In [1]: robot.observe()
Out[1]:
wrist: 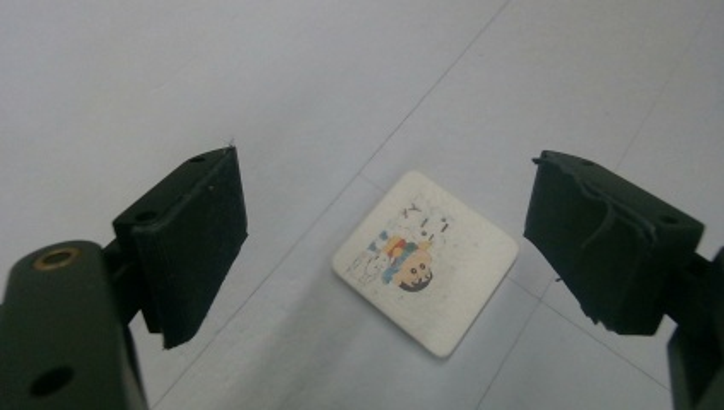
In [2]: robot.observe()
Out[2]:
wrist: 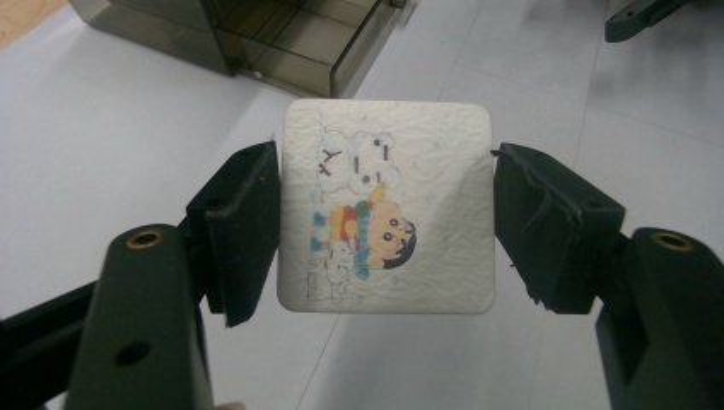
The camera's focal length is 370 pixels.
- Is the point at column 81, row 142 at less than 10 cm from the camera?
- No.
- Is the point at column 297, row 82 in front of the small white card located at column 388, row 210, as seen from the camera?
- No.
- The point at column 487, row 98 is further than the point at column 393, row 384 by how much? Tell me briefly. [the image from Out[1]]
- Looks like 4.7 cm.
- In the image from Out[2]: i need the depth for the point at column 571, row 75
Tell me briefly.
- Depth: 26.3 cm.
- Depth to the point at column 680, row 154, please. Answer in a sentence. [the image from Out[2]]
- Its depth is about 23.0 cm.
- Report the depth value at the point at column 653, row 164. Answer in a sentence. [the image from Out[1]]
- I'd say 16.7 cm.
